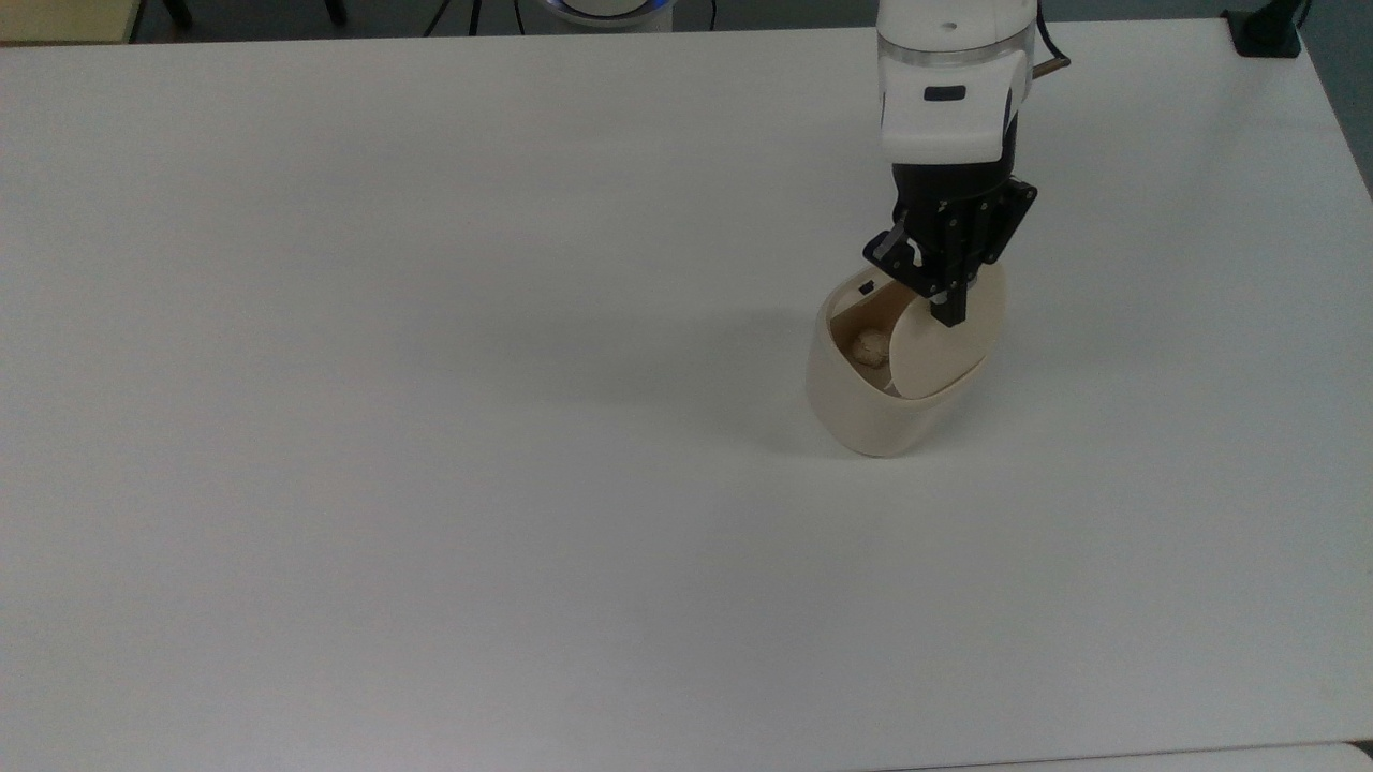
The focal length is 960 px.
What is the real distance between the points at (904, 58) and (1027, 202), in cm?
17.2
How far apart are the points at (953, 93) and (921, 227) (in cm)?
11.7
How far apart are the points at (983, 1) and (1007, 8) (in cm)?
1.6
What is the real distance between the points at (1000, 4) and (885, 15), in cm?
6.2
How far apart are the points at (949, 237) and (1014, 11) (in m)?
0.153
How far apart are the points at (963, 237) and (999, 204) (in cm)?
3.7
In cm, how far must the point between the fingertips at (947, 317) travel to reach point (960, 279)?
4.3
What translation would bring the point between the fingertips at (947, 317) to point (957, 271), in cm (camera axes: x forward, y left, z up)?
-3.6, 0.3, 3.0
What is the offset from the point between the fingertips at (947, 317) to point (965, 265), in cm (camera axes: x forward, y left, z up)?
-4.4, 0.0, 3.3
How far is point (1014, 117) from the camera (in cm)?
56.9
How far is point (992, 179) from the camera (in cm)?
58.3
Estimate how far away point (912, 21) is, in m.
0.517
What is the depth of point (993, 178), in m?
0.583
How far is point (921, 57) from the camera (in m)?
0.524
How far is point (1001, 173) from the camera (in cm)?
58.5
